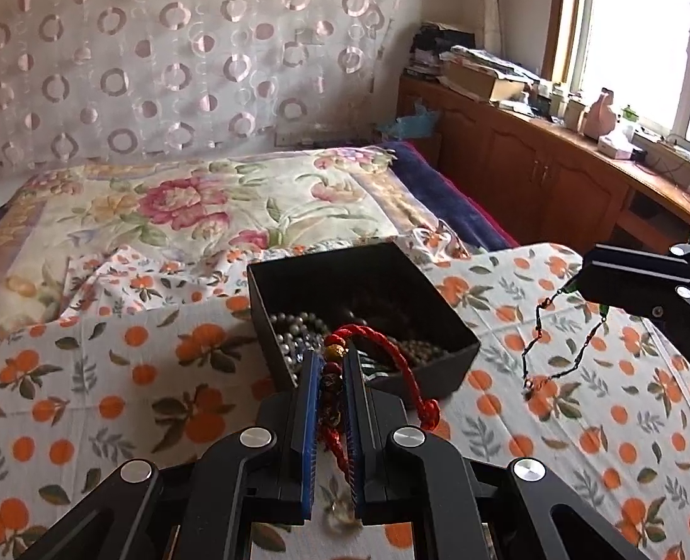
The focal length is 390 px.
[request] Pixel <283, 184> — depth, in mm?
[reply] Roughly 1145mm from the viewpoint.
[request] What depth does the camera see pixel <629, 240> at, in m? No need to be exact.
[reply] Estimated at 1.11m.
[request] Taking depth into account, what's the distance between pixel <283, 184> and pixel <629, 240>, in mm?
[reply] About 1219mm.
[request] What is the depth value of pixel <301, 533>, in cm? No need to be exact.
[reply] Somewhere near 19cm.
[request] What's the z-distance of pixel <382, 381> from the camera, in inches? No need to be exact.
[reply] It's 8in away.
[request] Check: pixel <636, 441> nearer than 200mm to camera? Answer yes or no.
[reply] No.
